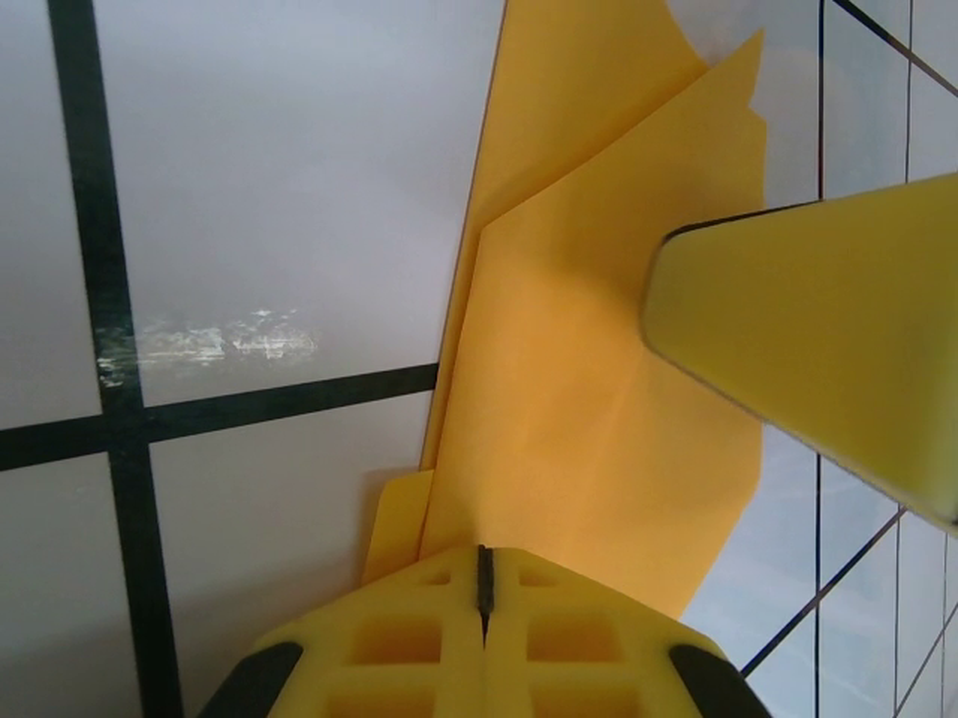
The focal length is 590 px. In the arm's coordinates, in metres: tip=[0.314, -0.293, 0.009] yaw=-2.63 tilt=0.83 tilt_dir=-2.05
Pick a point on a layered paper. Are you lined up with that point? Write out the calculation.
Layered paper: at (599, 376)
Going straight down, the gripper lands at: (468, 570)
Error right in the picture: about 0.030 m
Error up in the picture: about 0.030 m
Picture right, in the arm's axes = (cos(yaw), sin(yaw)) = (cos(-2.63), sin(-2.63)) = (-0.872, -0.490)
Picture up, in the arm's axes = (-sin(yaw), cos(yaw)) = (0.490, -0.872)
Move = error right * picture right + error up * picture up = 0.030 * (-0.872, -0.490) + 0.030 * (0.490, -0.872) = (-0.011, -0.041) m
Target = tip + move = (0.314, -0.293) + (-0.011, -0.041) = (0.303, -0.334) m
Length of the move = sqrt((-0.011)^2 + (-0.041)^2) = 0.042 m
Lined up (within 0.02 m)? 0.042 >= 0.02, so no
